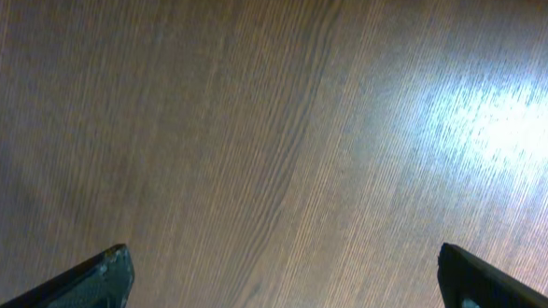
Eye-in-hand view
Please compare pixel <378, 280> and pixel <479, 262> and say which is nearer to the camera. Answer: pixel <479, 262>
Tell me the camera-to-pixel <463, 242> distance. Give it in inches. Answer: 11.8
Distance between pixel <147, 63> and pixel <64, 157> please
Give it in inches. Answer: 4.6
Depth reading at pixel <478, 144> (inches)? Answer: 11.3
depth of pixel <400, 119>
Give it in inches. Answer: 11.1
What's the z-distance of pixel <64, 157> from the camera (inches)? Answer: 11.0
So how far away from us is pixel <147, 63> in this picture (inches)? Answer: 10.7
